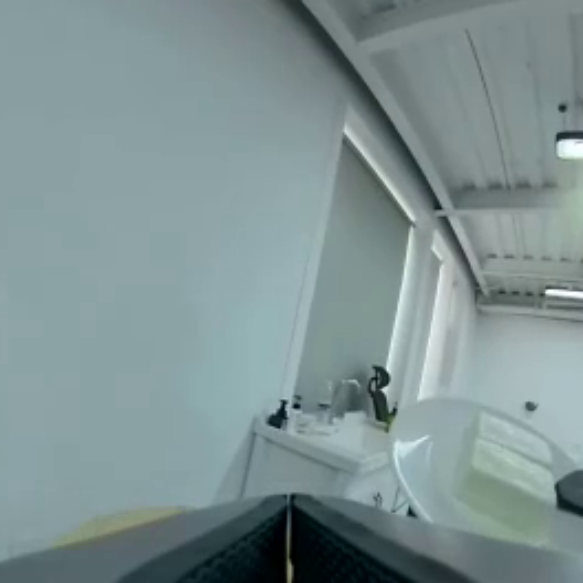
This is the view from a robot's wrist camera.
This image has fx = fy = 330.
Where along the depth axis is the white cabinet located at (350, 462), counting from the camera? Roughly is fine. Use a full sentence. The white cabinet located at (350, 462) has a depth from the camera of 1.11 meters.
